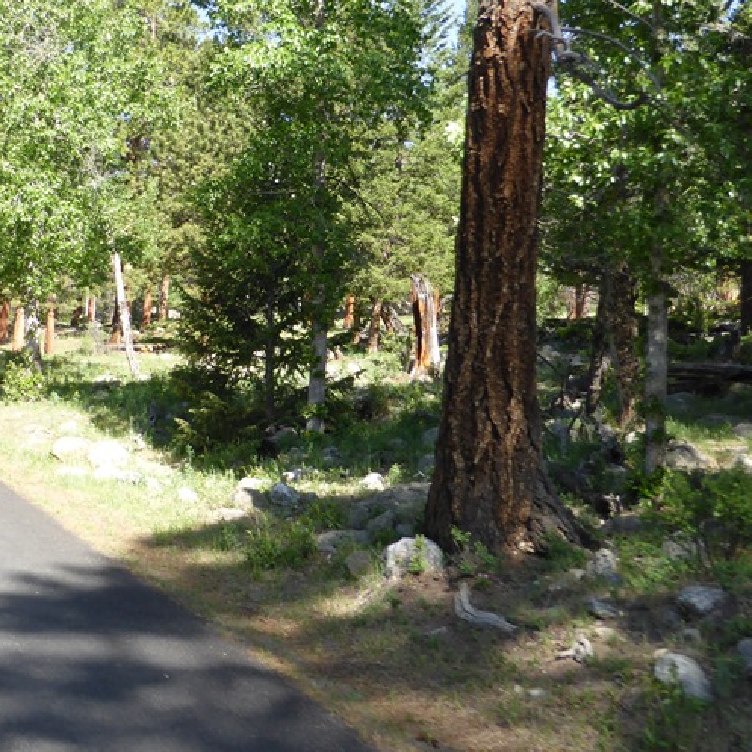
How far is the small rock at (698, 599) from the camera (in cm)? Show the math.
Edges: (675, 601), (727, 601)
True size ≈ 34.2 cm
Size in pixels = 727 - 675 = 52 px
Focal length ≈ 930 px
Distance = focal length * true size / size in pixels = 930 * 34.2 / 52 = 611.7 cm
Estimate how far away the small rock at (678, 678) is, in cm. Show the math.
Edges: (653, 663), (712, 691)
True size ≈ 37.1 cm
Size in pixels = sqrt((712 - 653)^2 + (691 - 663)^2) = 65 px
Distance = focal length * true size / size in pixels = 930 * 37.1 / 65 = 530.8 cm
